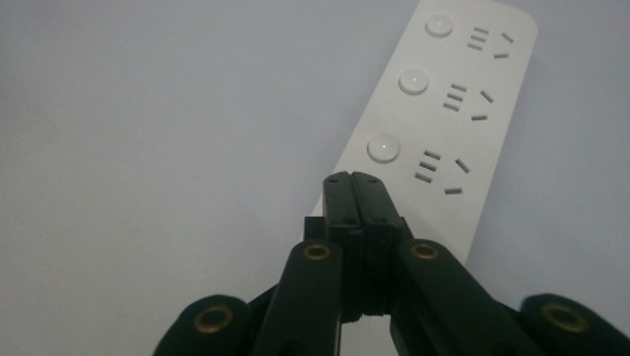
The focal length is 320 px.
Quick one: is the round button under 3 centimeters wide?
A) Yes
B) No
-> A
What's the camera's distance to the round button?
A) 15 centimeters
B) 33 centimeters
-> A
